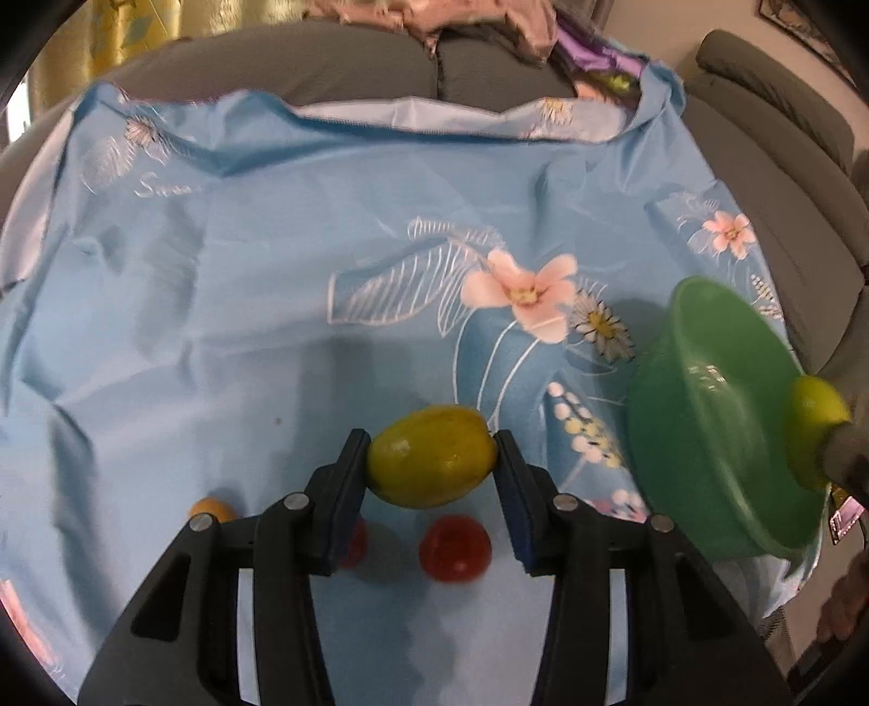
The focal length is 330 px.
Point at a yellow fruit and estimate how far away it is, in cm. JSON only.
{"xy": [432, 463], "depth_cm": 9.7}
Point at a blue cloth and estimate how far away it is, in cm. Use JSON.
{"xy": [272, 272], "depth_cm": 19.4}
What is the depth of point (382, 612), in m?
0.113
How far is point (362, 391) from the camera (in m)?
0.173
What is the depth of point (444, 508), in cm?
14.7
